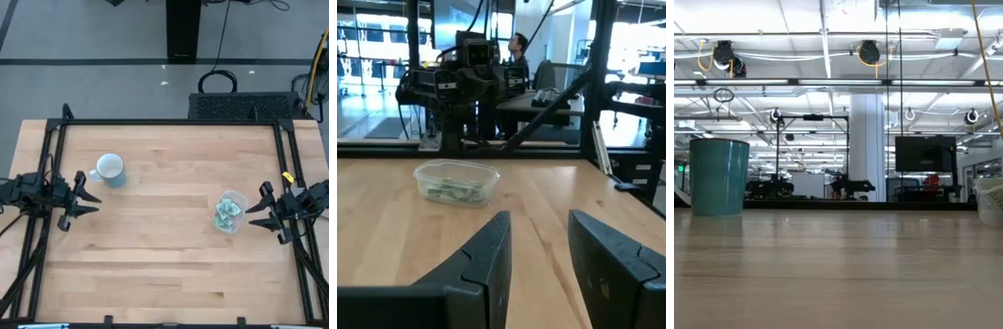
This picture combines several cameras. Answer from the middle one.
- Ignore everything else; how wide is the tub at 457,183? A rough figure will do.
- Around 139 millimetres, I'd say.
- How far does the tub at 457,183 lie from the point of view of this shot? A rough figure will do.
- 510 millimetres from the camera.
